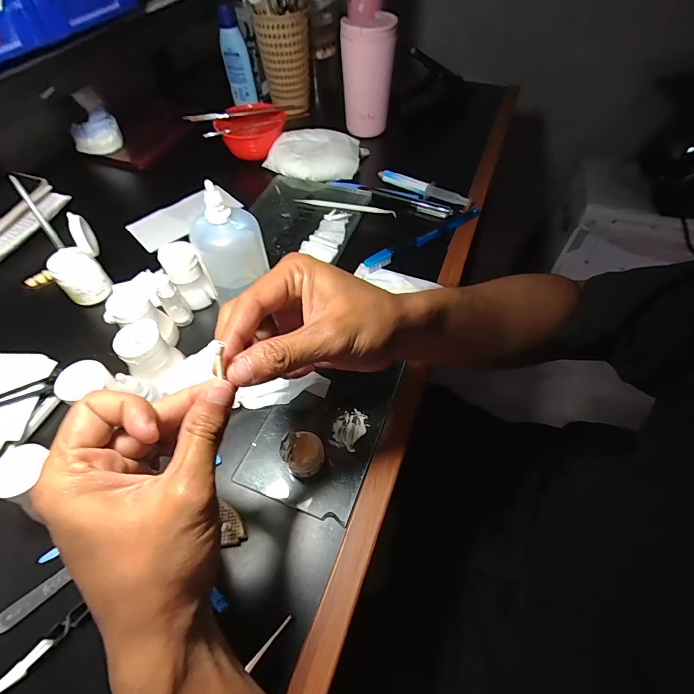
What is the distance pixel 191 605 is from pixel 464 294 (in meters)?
0.258

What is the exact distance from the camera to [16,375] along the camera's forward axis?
34.9 centimetres

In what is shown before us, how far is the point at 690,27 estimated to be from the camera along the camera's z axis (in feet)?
2.330

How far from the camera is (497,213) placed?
119.1 cm

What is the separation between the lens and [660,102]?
2.787 ft

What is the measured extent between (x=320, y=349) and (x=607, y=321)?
9.72 inches

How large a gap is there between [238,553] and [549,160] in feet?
3.870

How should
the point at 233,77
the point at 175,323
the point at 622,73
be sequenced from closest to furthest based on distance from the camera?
the point at 175,323 < the point at 233,77 < the point at 622,73

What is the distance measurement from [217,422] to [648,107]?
1.163 metres

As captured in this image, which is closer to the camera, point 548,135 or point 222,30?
point 222,30

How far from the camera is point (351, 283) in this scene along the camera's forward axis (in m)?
0.240

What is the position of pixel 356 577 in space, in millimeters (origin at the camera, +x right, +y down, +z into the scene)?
(6, 163, 268)

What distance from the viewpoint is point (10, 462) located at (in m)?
0.263

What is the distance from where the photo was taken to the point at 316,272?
0.237 metres

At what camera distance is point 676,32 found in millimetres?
720

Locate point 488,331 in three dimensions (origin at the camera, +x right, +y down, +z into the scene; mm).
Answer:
(116, -13, 310)

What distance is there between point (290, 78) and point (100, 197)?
0.401 m

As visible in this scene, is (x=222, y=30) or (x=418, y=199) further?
(x=222, y=30)

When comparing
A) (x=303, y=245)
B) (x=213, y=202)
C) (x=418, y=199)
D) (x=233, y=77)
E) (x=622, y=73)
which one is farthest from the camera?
(x=622, y=73)

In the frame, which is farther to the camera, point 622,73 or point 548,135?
point 548,135

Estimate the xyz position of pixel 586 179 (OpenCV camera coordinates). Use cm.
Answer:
(69.1, -48.2, 109.1)

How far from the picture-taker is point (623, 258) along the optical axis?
1043mm

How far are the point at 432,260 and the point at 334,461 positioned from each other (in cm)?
29.6
